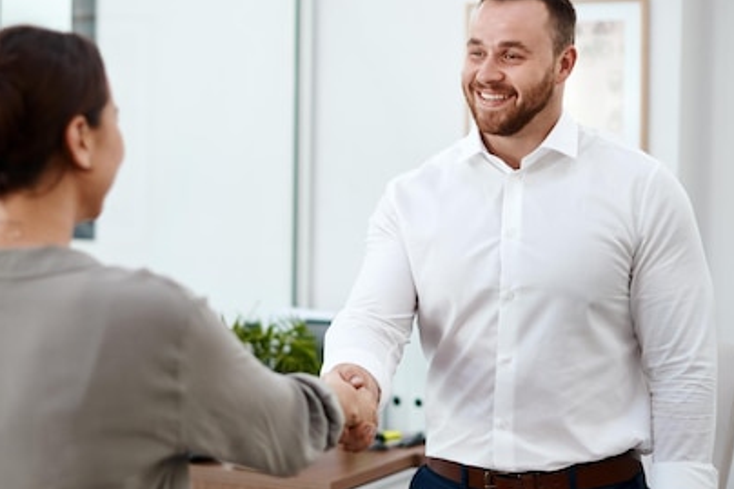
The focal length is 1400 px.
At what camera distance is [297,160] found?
15.5 ft

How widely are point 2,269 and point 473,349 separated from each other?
123 cm

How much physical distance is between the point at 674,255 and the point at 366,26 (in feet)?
7.52

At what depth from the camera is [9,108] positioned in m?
1.51

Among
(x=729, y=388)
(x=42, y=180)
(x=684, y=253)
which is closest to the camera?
(x=42, y=180)

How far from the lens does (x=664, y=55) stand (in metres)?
4.14

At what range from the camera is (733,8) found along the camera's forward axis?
413cm

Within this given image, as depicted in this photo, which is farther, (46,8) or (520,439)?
(46,8)

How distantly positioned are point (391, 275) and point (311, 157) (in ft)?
6.82

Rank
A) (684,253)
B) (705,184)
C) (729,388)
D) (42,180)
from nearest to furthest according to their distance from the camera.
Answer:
(42,180) < (684,253) < (729,388) < (705,184)

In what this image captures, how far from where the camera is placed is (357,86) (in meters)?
4.64

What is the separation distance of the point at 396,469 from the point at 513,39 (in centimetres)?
174

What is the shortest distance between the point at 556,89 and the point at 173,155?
1.90 m

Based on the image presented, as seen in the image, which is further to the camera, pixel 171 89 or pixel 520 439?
pixel 171 89

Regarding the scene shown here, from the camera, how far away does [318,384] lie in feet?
5.72

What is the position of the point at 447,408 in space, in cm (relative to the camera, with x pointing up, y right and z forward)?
(-31, 15, 262)

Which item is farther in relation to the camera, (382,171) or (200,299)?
(382,171)

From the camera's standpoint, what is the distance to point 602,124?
4206mm

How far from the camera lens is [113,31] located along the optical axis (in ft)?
13.4

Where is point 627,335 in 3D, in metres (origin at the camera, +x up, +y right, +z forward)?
(-0.17, 0.47, 2.55)

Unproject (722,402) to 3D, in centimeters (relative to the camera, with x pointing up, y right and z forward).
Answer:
(-39, 87, 345)

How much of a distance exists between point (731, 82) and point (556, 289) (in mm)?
1863

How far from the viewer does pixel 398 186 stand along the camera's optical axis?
2.76 m
